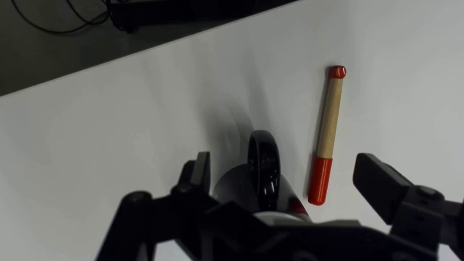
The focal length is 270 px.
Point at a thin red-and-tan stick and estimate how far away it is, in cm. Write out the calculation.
Location: (328, 134)
Endpoints: (314, 204), (337, 65)
Size in pixels = √((337 - 314)² + (204 - 65)²) = 141 px
Actual size ≈ 14.0 cm
Distance = focal length · actual size / size in pixels = 270 · 14.0 / 141 = 26.8 cm
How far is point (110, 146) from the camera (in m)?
0.281
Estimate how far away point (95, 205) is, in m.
0.293
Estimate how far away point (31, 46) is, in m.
1.081
